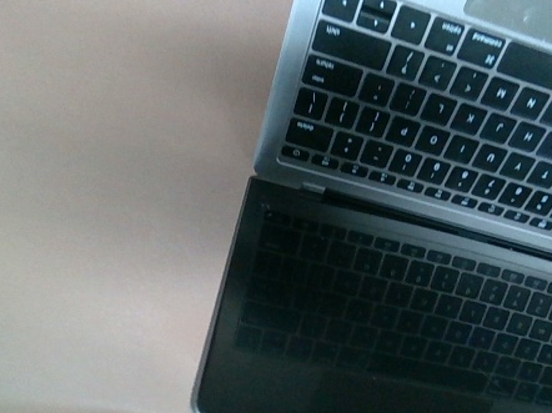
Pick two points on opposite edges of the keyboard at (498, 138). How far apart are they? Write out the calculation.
Physical size: about 10.5 cm
Endpoints: (477, 214), (524, 45)
Apparent size = sqrt((524 - 477)^2 + (214 - 45)^2) = 175 px
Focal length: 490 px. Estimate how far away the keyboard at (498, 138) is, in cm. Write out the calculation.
Depth = focal length * physical size / apparent size = 490 * 10.5 / 175 = 29.4 cm
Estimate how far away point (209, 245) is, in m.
0.347
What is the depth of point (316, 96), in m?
0.277
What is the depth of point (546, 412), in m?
0.233
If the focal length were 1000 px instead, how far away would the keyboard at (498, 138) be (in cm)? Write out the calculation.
Depth = focal length * physical size / apparent size = 1000 * 10.5 / 175 = 60.0 cm
